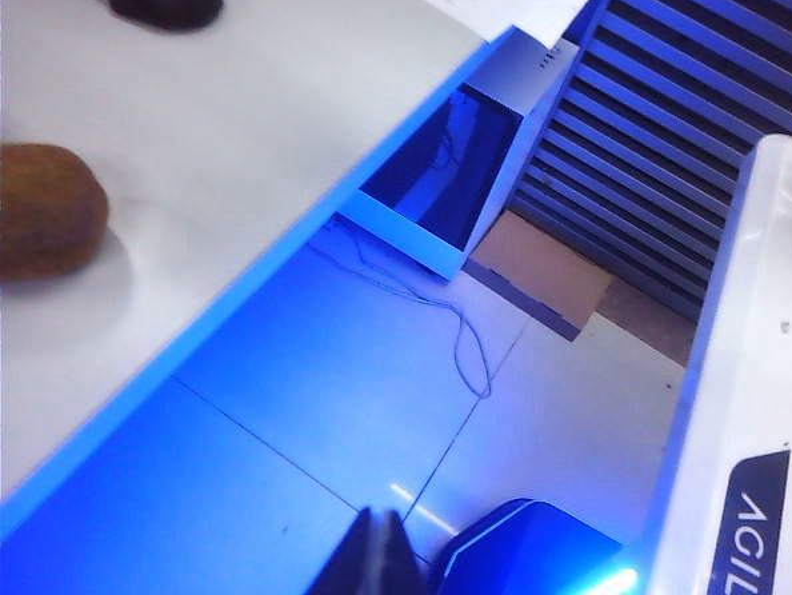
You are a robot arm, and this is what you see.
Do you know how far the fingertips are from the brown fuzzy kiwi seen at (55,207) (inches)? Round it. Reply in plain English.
Straight-line range from the fingertips to the brown fuzzy kiwi seen at (55,207): 8 inches.
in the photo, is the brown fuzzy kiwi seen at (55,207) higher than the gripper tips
Yes.
